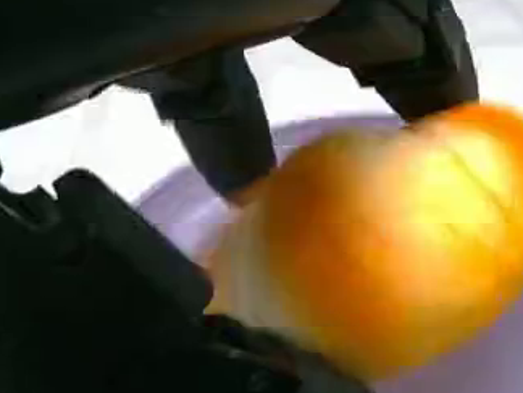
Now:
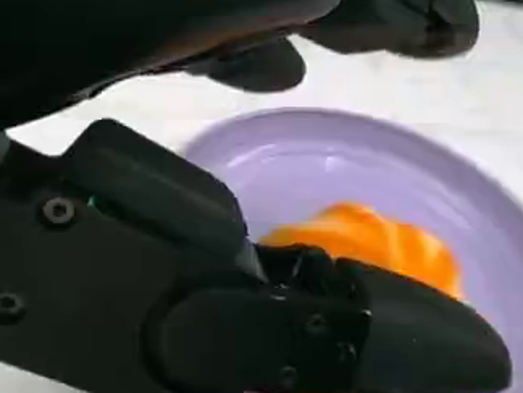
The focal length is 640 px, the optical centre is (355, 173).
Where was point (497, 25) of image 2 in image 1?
out of view
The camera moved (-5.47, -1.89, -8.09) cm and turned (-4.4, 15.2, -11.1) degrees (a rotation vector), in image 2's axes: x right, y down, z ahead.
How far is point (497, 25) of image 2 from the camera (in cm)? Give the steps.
Match in image 1: out of view, so can't triangulate
Depth by eye ≈ 57.8 cm
